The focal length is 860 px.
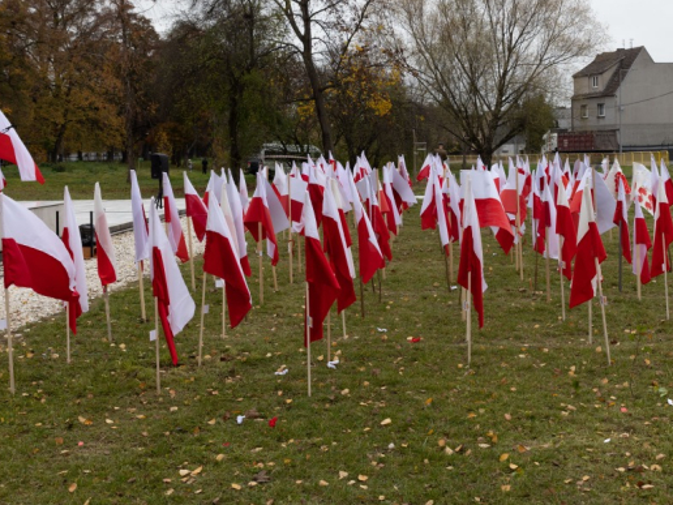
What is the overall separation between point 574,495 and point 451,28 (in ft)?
113

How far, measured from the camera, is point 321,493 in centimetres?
547

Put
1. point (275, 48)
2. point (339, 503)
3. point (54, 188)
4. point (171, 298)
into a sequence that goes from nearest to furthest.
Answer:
point (339, 503), point (171, 298), point (275, 48), point (54, 188)

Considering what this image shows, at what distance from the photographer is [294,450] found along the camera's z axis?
6187mm

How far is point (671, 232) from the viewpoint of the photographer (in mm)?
10962

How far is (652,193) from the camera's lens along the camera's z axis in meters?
11.9

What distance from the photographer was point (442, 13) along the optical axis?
37.5m

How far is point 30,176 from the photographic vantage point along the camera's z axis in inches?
604

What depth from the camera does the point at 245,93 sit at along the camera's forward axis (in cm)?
3344

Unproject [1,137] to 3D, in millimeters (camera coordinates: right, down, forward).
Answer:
(-5961, -2045, 15362)

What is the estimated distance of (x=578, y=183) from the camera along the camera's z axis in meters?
12.1

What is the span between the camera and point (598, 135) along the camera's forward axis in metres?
60.1

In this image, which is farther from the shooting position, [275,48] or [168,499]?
[275,48]

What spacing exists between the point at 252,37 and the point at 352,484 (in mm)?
28774

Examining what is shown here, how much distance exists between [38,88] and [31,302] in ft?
109

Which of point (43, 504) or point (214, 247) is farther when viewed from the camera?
point (214, 247)

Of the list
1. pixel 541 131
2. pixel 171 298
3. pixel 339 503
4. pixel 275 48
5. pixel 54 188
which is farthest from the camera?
pixel 541 131

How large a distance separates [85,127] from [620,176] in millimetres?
40122

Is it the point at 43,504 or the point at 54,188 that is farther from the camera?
the point at 54,188

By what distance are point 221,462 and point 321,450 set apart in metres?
0.72

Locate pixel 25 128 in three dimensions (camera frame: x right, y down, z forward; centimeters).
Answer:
(-1343, -535, 3720)

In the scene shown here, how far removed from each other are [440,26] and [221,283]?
30.6m

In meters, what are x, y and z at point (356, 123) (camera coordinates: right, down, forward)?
(0.90, -5.72, 38.07)
